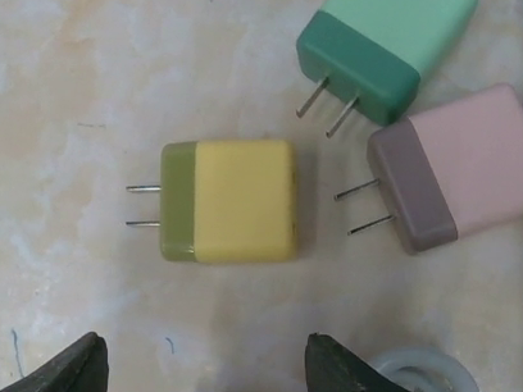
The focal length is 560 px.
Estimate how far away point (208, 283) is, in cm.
21.0
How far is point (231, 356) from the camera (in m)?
0.206
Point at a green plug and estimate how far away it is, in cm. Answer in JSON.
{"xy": [385, 28], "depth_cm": 17.5}
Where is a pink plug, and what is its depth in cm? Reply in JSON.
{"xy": [460, 163], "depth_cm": 16.5}
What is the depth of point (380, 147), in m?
0.173
